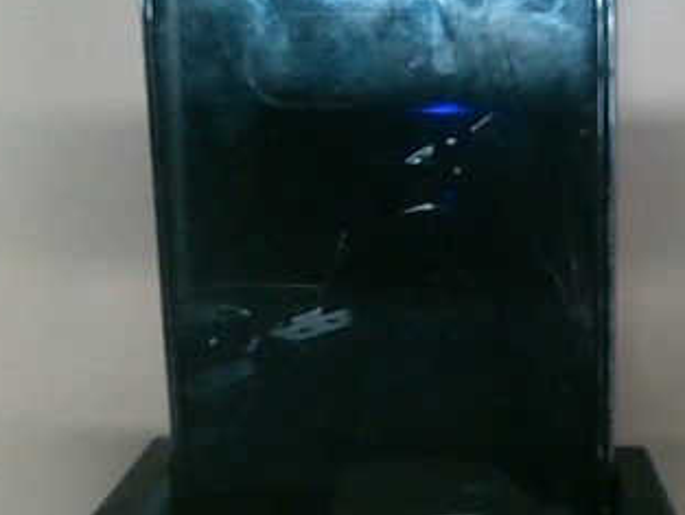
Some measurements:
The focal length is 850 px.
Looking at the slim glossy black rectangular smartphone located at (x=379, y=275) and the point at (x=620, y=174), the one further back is the point at (x=620, y=174).
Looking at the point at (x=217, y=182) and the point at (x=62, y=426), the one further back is the point at (x=62, y=426).
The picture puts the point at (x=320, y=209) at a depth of 132 mm.
